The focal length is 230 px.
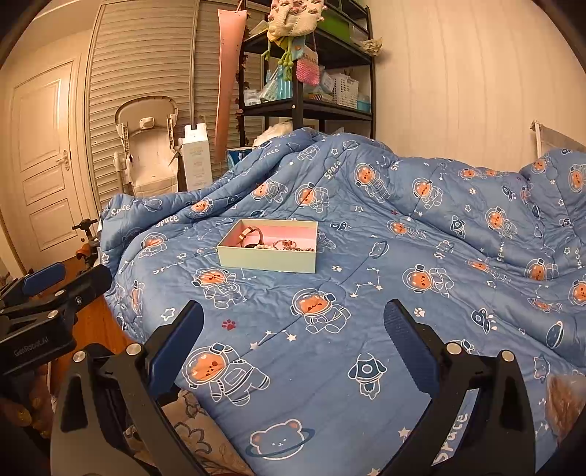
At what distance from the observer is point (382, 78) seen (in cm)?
120.8

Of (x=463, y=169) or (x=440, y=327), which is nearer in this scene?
(x=440, y=327)

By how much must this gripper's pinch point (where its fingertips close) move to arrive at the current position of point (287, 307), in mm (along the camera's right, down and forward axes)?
(-10, 78, 223)

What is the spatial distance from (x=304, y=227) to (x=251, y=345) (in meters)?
0.336

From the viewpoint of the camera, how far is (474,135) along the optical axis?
91.6 cm

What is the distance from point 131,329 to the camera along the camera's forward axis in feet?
1.343

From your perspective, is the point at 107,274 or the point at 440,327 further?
the point at 440,327

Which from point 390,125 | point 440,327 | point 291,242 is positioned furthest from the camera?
point 390,125

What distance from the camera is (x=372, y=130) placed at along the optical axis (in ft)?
4.637

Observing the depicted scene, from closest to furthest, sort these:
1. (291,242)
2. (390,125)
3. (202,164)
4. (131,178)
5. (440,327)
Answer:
(440,327) → (291,242) → (202,164) → (131,178) → (390,125)

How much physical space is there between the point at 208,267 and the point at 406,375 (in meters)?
0.407

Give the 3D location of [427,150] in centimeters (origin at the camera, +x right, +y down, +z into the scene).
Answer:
(87.3, -55.7, 119.6)

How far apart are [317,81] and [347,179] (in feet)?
1.876

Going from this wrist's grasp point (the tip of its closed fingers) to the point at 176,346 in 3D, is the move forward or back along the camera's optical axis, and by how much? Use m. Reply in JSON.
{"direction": "back", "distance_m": 0.052}

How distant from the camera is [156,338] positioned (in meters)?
0.072

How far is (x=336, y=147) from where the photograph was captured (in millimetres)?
669

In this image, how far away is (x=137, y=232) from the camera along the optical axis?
527mm

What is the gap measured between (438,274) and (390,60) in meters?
1.518

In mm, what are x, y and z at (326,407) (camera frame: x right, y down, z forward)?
(37, 186, 191)

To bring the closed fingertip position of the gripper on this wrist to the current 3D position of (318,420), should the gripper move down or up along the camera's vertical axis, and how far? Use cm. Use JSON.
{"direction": "down", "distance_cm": 15.7}

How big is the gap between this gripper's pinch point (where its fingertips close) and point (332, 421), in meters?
0.170

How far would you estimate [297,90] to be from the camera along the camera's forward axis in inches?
33.43

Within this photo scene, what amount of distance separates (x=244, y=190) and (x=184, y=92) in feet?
4.544

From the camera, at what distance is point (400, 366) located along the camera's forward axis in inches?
9.14

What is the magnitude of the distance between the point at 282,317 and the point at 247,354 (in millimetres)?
89

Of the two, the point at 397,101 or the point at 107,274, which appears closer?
the point at 107,274

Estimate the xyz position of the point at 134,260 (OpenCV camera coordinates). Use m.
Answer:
(-0.382, 0.059, 0.447)
